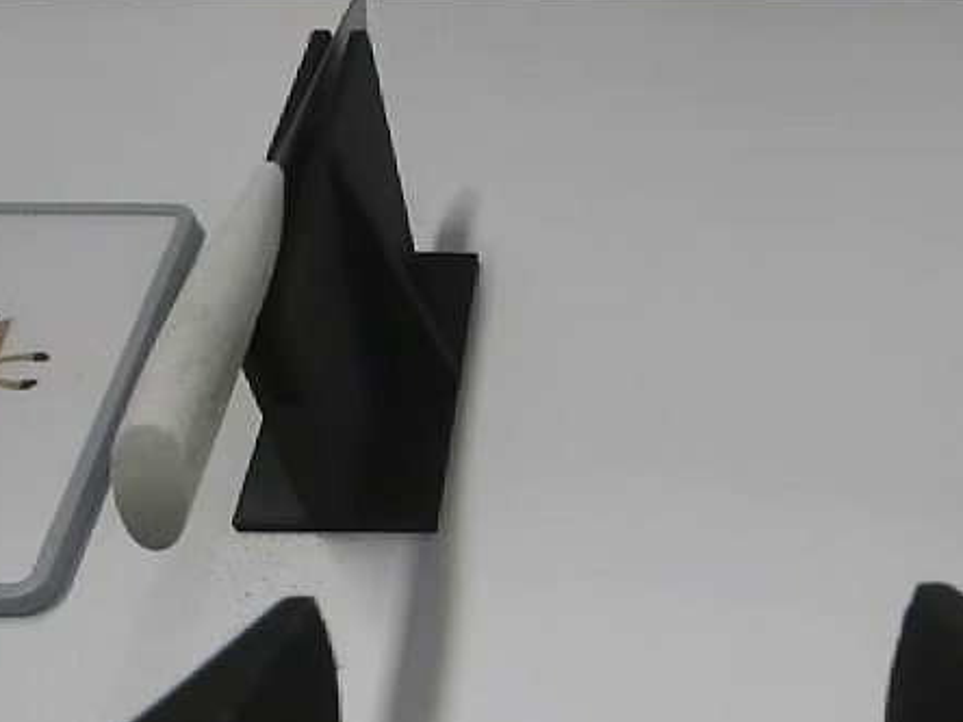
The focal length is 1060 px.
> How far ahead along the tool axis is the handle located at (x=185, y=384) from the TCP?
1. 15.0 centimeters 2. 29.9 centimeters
1.
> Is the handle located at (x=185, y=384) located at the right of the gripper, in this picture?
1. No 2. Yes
1.
